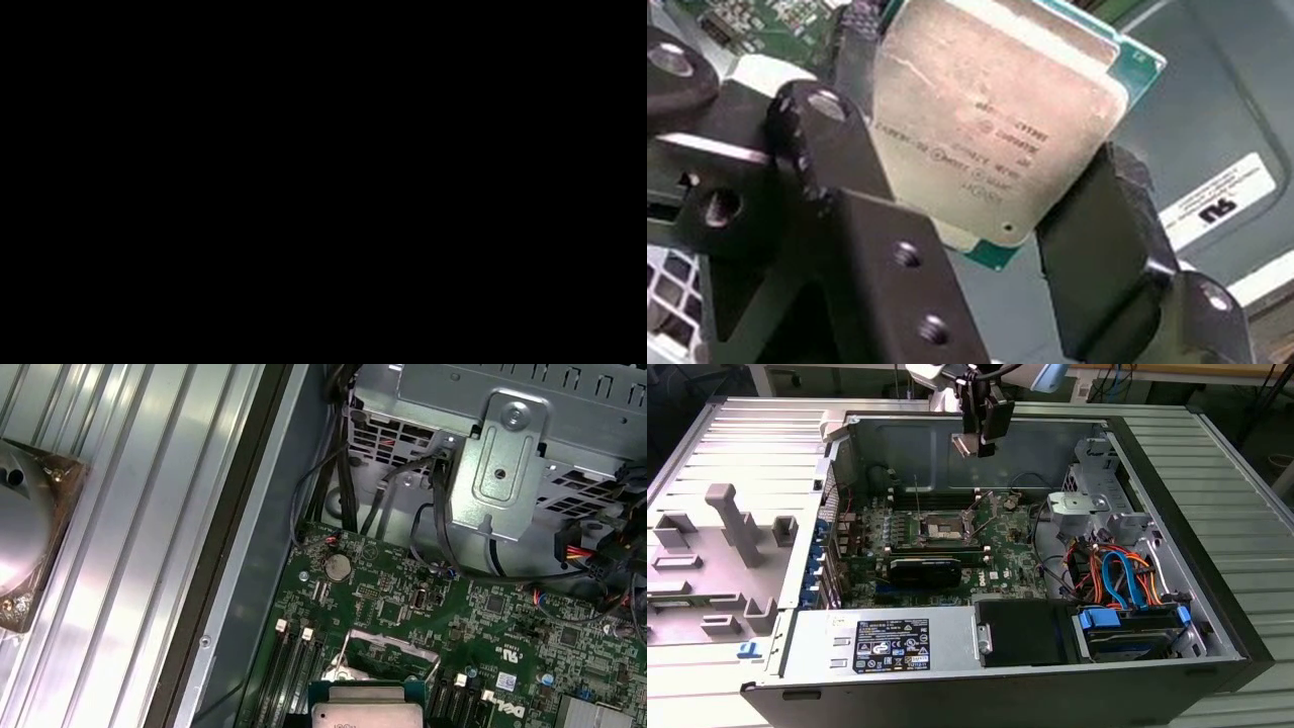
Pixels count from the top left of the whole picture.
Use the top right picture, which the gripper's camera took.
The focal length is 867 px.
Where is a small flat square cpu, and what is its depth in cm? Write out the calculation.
Pixel: (1009, 81)
Endpoints: (877, 49), (1086, 166)
Apparent size = sqrt((1086 - 877)**2 + (166 - 49)**2) = 240 px
True size ~ 4.3 cm
Distance from the camera = focal length * true size / apparent size = 867 * 4.3 / 240 = 15.5 cm
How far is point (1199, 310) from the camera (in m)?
0.119
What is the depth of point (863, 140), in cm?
11.5
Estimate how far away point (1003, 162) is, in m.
0.154
